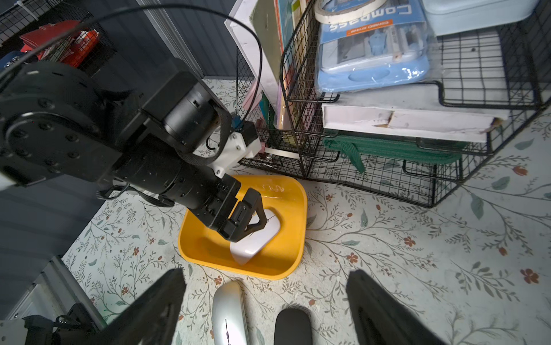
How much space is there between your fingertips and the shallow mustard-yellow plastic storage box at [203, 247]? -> 0.328 meters
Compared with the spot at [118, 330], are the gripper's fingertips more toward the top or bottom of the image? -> top
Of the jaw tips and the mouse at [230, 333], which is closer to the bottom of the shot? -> the mouse at [230, 333]
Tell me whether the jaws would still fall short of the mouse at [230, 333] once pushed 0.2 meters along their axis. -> no
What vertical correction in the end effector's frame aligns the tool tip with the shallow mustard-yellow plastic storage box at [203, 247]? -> down by 0.211 meters
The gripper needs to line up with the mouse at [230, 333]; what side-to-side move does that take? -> left by 0.062 meters
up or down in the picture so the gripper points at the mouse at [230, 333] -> down
